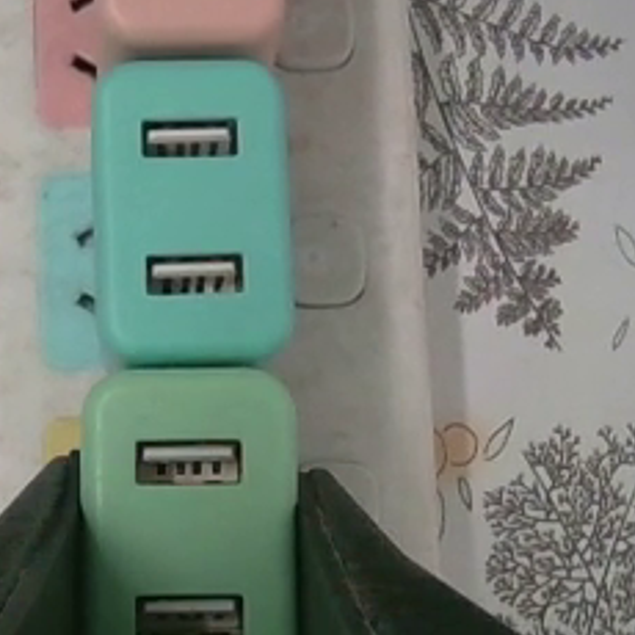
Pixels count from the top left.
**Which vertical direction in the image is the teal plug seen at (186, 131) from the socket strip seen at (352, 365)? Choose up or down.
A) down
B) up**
B

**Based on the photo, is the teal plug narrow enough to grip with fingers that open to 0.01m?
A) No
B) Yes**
A

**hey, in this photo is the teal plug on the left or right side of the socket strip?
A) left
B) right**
A

